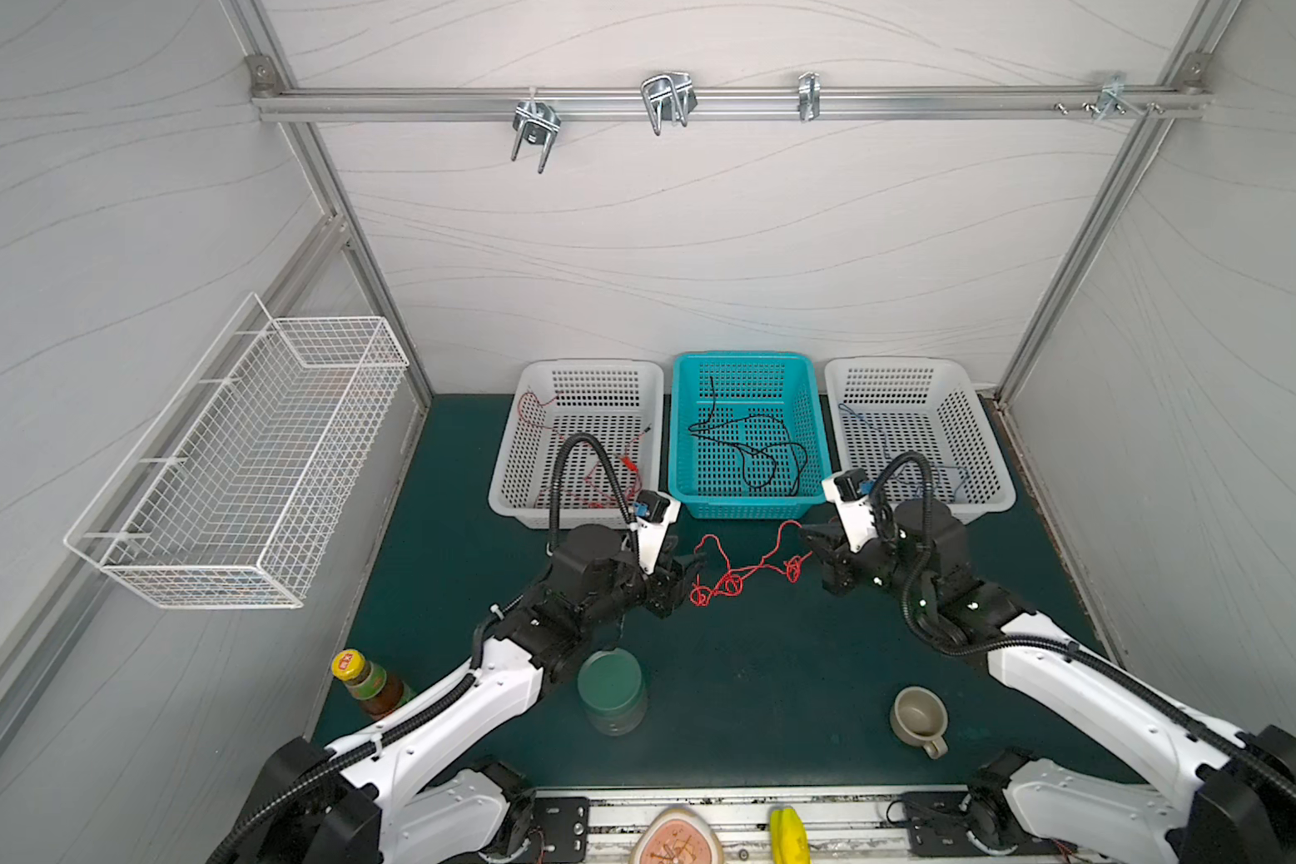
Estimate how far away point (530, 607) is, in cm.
64.6
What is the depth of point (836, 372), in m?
1.158
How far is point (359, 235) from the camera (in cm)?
98.7
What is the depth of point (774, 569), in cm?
84.0
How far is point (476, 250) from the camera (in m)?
1.049
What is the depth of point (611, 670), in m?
0.771
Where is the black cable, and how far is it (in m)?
(800, 458), 1.107 m
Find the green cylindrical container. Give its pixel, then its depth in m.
(610, 672), 0.769 m
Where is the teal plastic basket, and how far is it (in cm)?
(746, 437), 117.5 cm
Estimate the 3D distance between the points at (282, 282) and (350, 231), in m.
0.188
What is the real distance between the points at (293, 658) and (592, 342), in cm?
71.5
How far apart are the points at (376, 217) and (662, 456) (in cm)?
60.5
